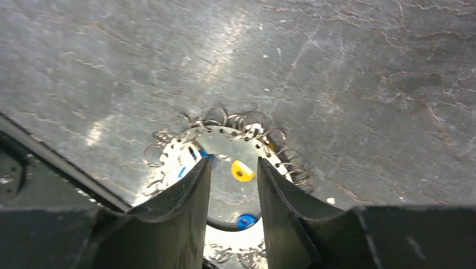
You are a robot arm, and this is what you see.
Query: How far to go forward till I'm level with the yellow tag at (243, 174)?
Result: Around 3.3 cm.
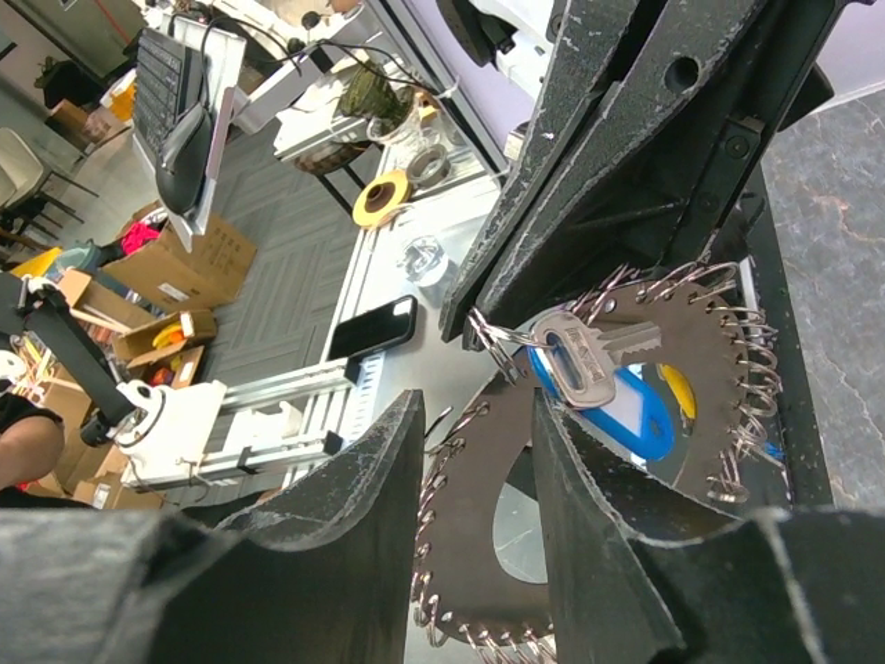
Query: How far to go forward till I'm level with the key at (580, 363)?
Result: Around 1.4 cm.
